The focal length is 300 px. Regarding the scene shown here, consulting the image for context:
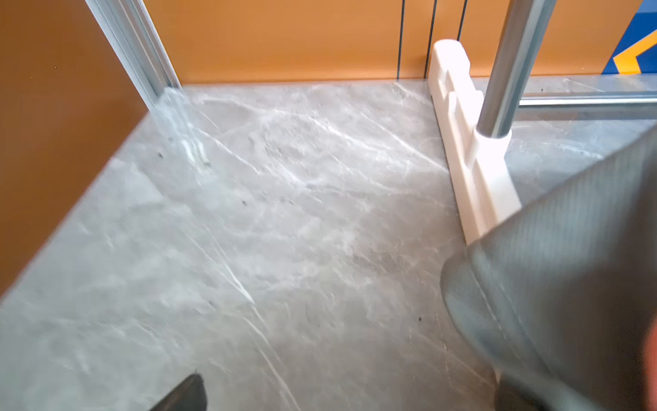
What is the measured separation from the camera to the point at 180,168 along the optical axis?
31.6cm

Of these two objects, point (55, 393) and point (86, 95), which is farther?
point (86, 95)

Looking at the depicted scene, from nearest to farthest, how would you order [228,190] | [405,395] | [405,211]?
[405,395] → [405,211] → [228,190]

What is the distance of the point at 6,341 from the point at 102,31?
0.327 meters

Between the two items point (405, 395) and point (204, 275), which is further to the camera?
point (204, 275)

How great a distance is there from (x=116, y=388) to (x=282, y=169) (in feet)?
0.639

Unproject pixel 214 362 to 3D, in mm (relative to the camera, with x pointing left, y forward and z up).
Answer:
(70, 189, -92)

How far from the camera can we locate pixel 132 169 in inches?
12.66

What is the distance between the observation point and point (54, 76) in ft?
1.071

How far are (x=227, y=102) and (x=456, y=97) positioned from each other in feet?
0.889

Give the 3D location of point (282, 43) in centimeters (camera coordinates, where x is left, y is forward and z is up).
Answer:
(5.9, 41.4, 20.0)

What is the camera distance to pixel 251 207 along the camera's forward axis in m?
0.272

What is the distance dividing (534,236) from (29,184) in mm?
399

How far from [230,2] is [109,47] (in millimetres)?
154

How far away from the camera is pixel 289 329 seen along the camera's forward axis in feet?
0.643

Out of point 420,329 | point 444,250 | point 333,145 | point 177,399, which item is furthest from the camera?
point 333,145

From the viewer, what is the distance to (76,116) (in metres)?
0.348

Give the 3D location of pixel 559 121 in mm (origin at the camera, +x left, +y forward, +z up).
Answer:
(-249, 307, 84)

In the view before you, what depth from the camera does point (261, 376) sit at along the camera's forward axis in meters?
0.180

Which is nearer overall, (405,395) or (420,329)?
(405,395)

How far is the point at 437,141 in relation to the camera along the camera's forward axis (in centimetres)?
30.4

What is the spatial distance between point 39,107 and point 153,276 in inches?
8.27

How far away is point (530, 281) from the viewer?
0.291 ft
